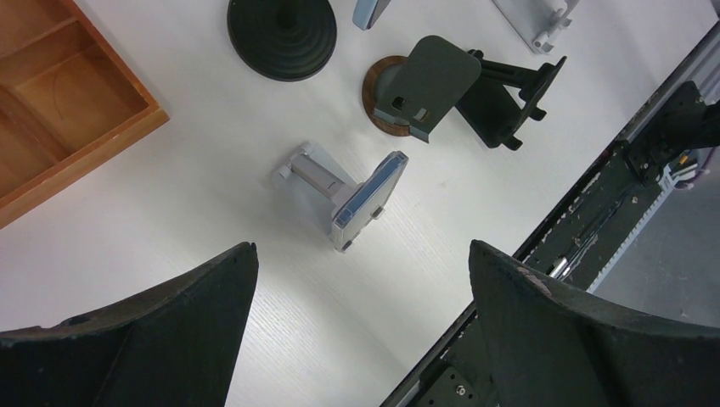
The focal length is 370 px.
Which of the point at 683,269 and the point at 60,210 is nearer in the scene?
the point at 60,210

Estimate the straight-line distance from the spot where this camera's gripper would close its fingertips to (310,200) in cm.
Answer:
25.5

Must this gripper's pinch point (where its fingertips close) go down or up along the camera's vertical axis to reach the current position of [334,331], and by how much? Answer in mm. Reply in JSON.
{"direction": "down", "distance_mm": 124}

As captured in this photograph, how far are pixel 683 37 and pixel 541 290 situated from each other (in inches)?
29.97

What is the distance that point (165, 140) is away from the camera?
35.1cm

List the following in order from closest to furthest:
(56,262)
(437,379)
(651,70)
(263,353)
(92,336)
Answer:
(92,336)
(56,262)
(263,353)
(437,379)
(651,70)

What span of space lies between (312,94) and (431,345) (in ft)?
1.087

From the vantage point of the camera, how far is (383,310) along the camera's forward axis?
1.413 feet

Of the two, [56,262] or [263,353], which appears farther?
[263,353]

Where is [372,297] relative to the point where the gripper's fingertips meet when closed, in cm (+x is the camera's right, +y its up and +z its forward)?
(1.0, -8.9, 27.6)

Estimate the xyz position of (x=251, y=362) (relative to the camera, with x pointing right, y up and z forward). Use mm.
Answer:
(-119, -165, 381)

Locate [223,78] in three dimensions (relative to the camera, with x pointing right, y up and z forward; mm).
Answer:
(-143, 127, 367)

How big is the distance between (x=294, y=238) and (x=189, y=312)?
0.303 meters

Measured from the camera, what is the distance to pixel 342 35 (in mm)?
407

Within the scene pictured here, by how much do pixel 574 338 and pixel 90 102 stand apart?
403 millimetres

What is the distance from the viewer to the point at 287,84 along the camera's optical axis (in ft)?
1.273

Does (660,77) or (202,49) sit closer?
(202,49)

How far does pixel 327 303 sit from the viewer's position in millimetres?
407

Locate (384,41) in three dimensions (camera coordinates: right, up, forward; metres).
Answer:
(0.021, 0.189, 0.424)

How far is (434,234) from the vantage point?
0.452 metres

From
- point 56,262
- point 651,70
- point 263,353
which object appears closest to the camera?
point 56,262

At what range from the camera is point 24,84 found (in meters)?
0.310

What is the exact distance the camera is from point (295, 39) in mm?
374

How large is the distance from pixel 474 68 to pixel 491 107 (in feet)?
0.474

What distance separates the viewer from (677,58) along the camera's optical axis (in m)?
0.597

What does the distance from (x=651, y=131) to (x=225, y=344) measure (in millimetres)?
681

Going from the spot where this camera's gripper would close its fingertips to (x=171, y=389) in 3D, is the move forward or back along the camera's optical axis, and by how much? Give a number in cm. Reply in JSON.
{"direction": "back", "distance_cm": 6.5}
